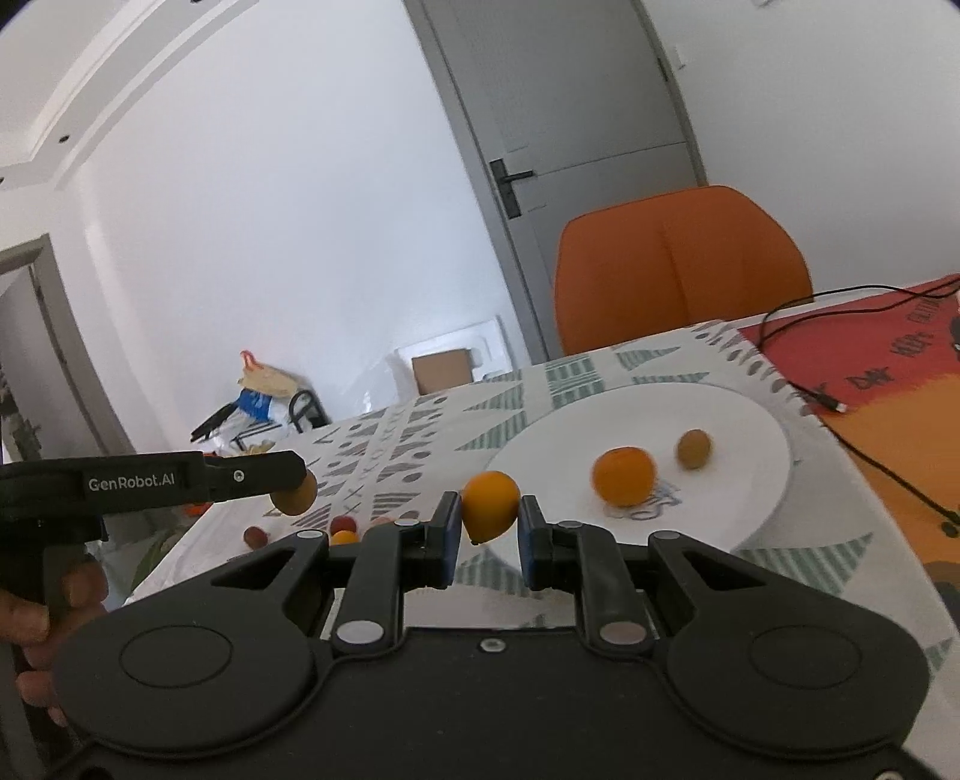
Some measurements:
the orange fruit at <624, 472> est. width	4.2 cm
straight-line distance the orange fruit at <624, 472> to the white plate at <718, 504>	6.4 cm
